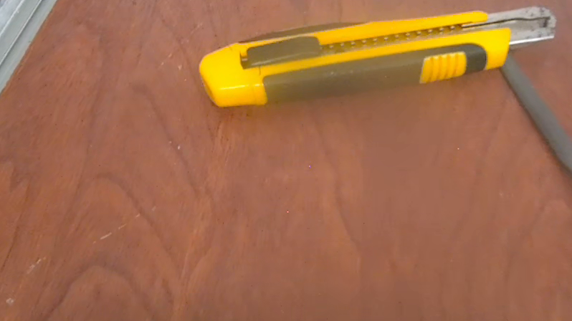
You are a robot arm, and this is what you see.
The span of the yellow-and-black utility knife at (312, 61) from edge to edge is 1.2 inches.
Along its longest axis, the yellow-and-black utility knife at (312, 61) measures 6.2 inches.
